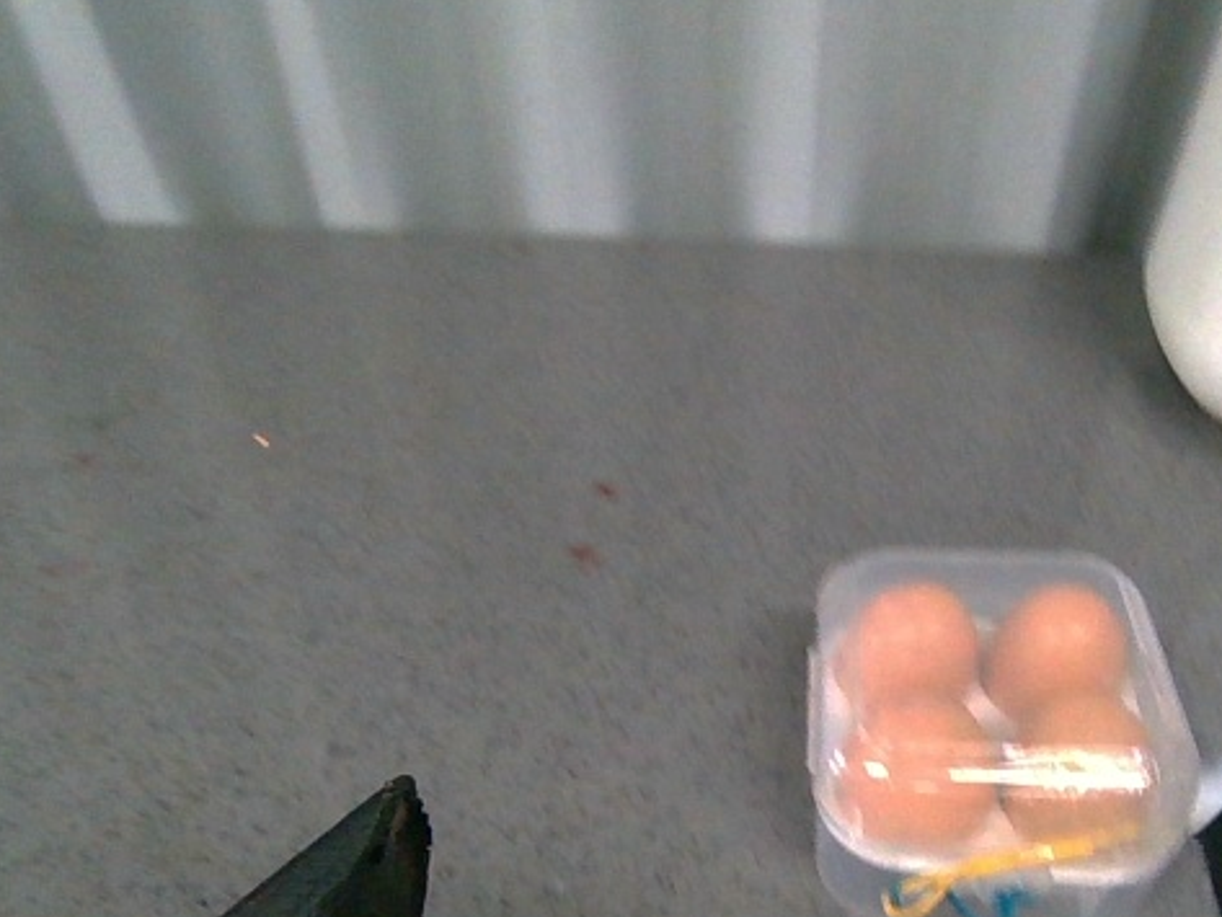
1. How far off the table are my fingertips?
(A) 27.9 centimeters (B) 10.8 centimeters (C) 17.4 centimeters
C
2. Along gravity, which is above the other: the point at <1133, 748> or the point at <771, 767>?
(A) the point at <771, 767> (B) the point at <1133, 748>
B
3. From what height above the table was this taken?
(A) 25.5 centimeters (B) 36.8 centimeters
A
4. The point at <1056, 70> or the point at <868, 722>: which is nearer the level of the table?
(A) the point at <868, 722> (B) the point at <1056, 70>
A
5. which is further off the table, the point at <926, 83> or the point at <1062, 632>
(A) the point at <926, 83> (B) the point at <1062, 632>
A
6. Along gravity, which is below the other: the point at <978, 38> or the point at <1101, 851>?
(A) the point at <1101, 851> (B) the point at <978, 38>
A
